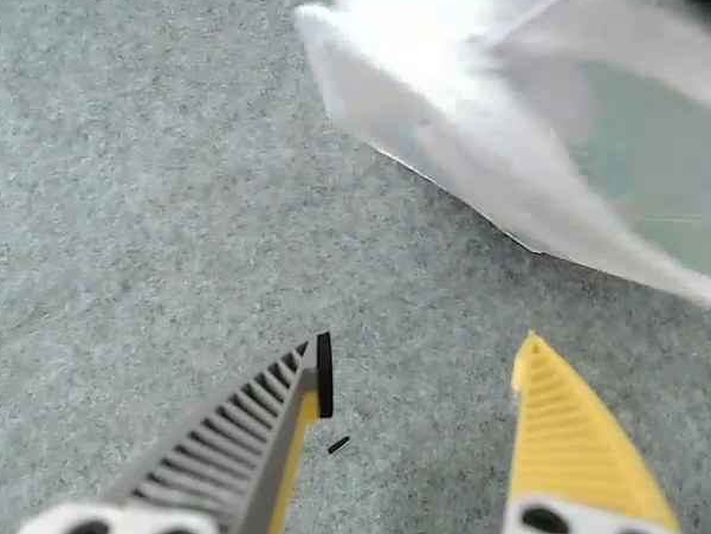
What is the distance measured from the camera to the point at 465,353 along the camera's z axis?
0.296m

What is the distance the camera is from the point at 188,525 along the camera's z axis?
71 mm

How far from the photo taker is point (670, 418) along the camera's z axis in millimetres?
283

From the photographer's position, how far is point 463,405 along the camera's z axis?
0.290 metres

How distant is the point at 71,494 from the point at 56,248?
14.1 centimetres

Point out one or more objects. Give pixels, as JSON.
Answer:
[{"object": "pouch", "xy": [538, 139]}]

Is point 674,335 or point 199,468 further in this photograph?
point 674,335

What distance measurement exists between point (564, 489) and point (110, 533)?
68 mm

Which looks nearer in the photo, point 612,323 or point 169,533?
point 169,533

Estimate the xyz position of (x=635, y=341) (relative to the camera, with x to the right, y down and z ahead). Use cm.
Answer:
(15.0, 4.0, 29.2)

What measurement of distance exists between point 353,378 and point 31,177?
9.28 inches

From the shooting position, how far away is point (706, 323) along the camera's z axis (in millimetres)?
292

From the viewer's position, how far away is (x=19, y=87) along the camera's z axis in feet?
1.146

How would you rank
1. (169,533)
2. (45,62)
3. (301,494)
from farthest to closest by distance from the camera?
(45,62), (301,494), (169,533)

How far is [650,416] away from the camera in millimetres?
284

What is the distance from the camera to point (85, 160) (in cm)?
33.5

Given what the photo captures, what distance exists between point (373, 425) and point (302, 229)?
4.64 inches

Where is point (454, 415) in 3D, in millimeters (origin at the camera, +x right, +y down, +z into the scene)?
(53, 79, 289)
